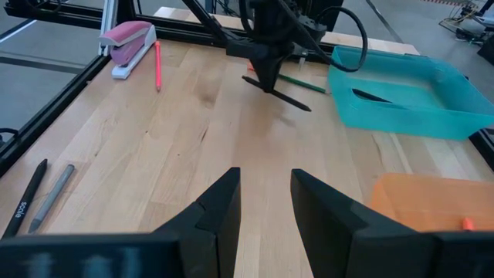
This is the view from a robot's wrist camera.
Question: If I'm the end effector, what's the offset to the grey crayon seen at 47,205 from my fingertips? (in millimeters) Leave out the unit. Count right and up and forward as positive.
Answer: (-245, -120, +146)

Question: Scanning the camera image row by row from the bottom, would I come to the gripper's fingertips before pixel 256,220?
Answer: no

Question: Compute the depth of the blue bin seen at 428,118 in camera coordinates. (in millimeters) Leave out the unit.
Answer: 422

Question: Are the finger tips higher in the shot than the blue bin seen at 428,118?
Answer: no

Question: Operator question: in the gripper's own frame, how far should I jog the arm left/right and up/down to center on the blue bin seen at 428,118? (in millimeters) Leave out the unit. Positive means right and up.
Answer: (+294, -62)

